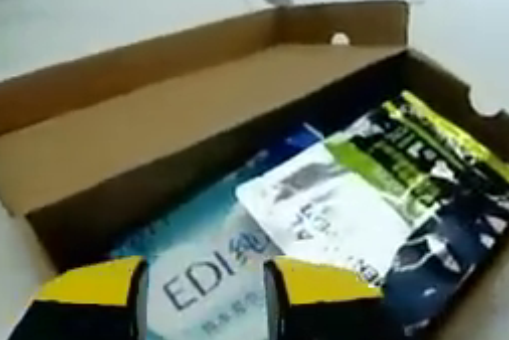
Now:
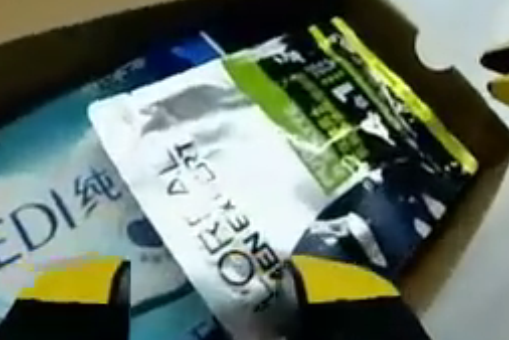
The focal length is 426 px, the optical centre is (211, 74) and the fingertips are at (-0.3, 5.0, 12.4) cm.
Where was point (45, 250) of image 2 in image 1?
[213, 293]
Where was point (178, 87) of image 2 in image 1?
[295, 167]
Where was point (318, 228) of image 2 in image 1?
[405, 251]
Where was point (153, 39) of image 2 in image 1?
[270, 134]
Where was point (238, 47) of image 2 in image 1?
[333, 131]
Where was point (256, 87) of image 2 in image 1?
[350, 158]
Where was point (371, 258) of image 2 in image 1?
[447, 267]
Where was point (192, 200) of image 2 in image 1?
[315, 242]
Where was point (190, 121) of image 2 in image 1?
[307, 189]
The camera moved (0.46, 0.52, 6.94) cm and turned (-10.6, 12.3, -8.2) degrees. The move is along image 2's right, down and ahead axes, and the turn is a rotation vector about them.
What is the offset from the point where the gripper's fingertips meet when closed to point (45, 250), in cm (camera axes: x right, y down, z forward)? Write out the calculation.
Match in image 1: (213, 293)
Lens distortion: too large to triangulate
Depth by eye ≈ 13.5 cm
Right of the camera ≈ -5.9 cm
Down from the camera ≈ 6.3 cm
From the fingertips = (right, down, depth) - fingertips = (-5.9, 6.3, 13.5) - (-0.3, 5.0, 12.4) = (-5.6, 1.3, 1.1) cm
If I closed now, would that point be between the fingertips? no
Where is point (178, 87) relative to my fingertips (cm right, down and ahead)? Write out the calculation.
Match in image 1: (295, 167)
Lens distortion: too large to triangulate
Depth by eye ≈ 16.8 cm
Right of the camera = (x - centre x) · depth / focal length = (178 - 211) · 16.8 / 426 = -1.3 cm
Down from the camera = (y - centre y) · depth / focal length = (87 - 74) · 16.8 / 426 = 0.5 cm
From the fingertips = (right, down, depth) - fingertips = (-1.3, 0.5, 16.8) - (-0.3, 5.0, 12.4) = (-1.0, -4.5, 4.4) cm
If I closed now, would that point be between the fingertips? no
